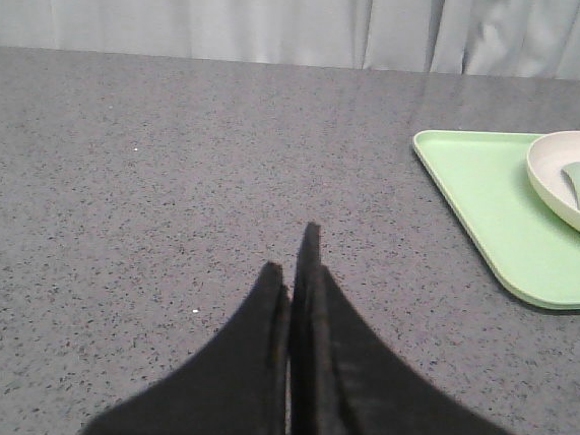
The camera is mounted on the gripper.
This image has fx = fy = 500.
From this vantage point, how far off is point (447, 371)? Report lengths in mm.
I'd say 309 millimeters.
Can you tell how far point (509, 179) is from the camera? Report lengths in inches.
Estimated at 20.0 inches.
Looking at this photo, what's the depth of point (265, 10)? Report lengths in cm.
69.3 centimeters.
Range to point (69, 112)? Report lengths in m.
It's roughly 0.546 meters from the lens.
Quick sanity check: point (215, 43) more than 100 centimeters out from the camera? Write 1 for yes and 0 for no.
0
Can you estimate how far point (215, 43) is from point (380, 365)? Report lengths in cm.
The distance is about 70.4 centimeters.
